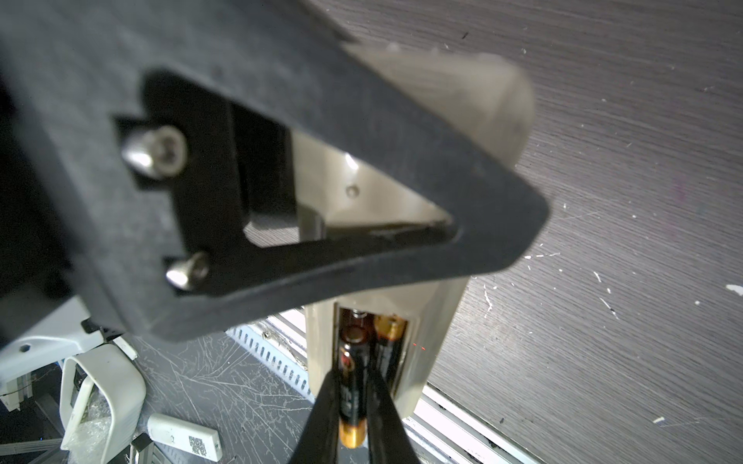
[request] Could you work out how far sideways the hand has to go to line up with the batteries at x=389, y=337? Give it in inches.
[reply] Roughly 0.4 inches right for the batteries at x=389, y=337.
